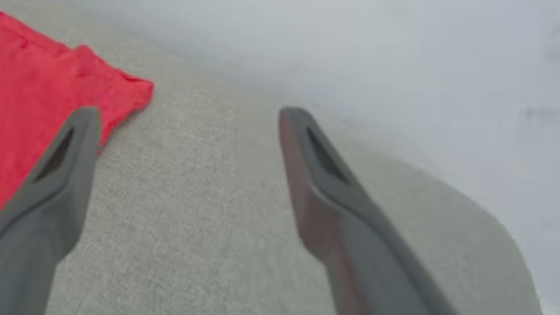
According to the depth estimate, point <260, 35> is 57.9 cm from the camera.
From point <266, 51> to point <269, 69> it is 2.9 cm.
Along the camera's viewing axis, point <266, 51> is 59.4 cm out.
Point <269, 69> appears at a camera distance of 61.4 cm.
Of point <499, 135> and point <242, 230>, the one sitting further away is point <499, 135>.
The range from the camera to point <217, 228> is 32.2 cm.
